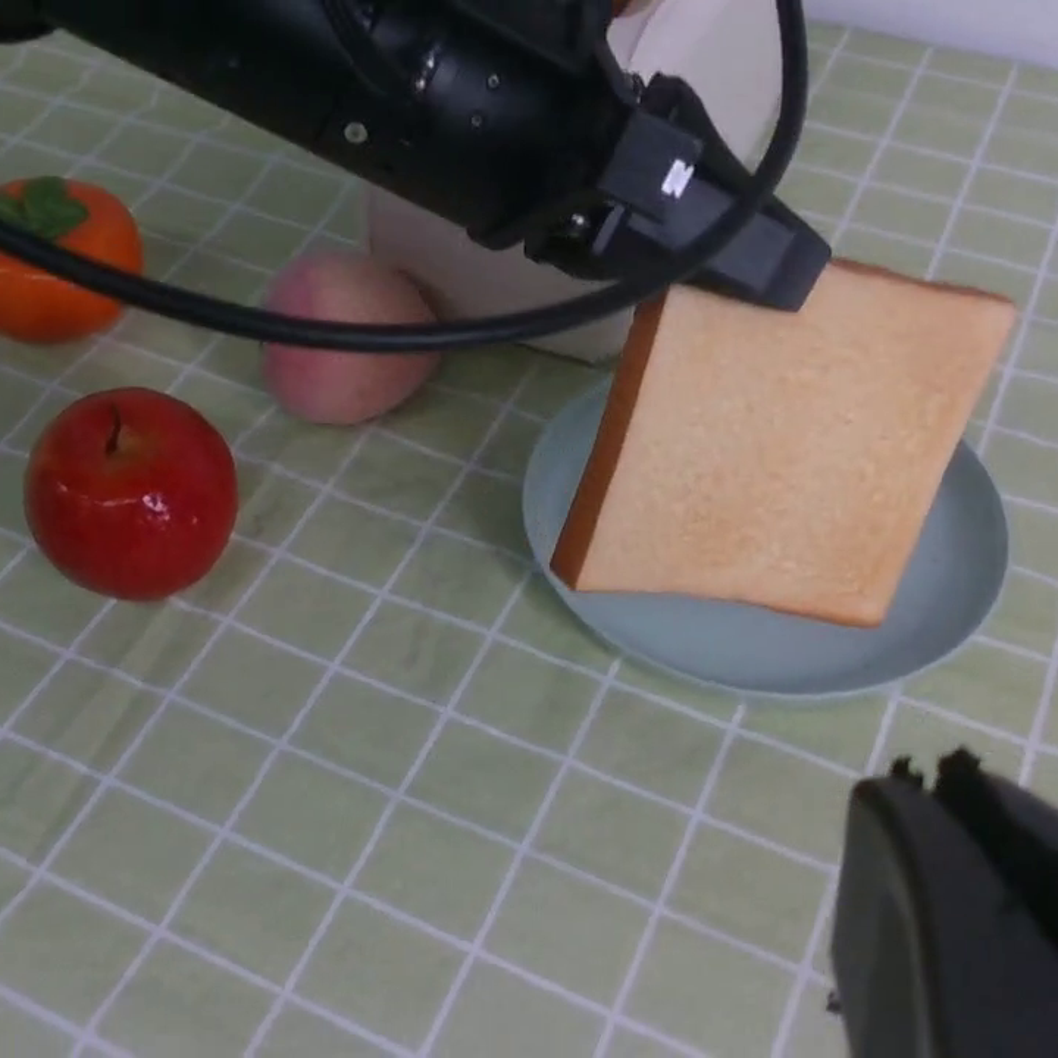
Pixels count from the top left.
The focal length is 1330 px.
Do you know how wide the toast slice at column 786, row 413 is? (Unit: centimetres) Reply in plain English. roughly 11.2 cm
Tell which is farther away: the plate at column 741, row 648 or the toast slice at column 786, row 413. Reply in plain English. The plate is more distant.
